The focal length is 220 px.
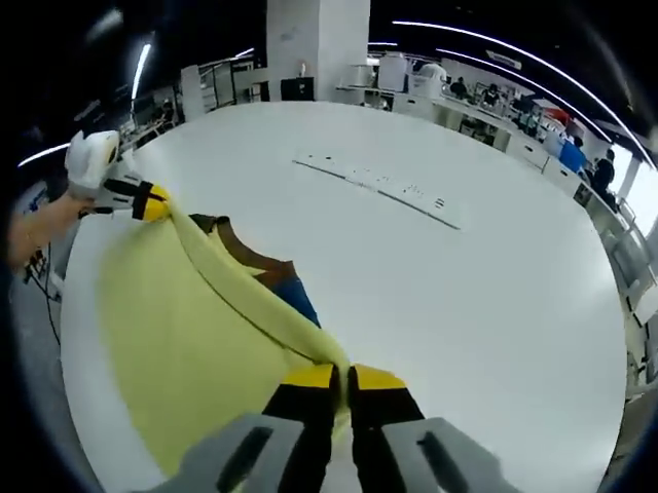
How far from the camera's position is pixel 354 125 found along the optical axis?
512 mm

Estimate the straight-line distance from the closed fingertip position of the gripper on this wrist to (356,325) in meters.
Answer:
0.032

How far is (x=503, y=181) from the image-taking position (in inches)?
13.97

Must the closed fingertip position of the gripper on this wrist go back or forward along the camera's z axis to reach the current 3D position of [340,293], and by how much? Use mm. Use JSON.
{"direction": "forward", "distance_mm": 49}

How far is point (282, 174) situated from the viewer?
0.312m

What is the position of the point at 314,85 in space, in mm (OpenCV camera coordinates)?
(-280, -1943, 1768)

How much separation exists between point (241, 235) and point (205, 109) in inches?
251.01

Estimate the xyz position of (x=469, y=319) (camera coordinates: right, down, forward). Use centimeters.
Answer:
(11.1, 4.9, 15.8)

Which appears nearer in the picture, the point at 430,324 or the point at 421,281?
the point at 430,324

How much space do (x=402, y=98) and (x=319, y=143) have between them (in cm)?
180.0

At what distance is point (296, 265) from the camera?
19.4 cm

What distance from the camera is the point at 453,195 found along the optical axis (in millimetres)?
286

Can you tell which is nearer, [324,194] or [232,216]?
[232,216]

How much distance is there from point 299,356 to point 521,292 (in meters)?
0.232

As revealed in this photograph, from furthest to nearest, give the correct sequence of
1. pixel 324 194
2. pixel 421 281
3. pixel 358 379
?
pixel 324 194 → pixel 421 281 → pixel 358 379

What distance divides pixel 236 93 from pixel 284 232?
642.2 cm

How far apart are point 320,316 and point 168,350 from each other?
138 millimetres

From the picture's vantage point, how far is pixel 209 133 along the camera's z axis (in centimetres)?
58.7

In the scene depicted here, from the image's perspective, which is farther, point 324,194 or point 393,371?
point 324,194

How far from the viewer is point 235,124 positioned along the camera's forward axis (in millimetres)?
613

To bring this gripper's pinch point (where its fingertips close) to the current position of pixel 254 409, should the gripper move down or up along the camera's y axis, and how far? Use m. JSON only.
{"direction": "down", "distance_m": 0.036}

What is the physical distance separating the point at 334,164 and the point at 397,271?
227 millimetres

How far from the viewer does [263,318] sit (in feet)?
0.471

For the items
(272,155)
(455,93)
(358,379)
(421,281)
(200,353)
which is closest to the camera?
(358,379)

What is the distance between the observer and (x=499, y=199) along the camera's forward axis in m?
0.297

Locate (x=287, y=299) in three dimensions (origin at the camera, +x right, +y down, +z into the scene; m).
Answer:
(-0.041, 0.028, 0.166)

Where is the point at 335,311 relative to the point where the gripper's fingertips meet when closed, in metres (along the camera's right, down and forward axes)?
(-0.014, -0.018, 0.038)
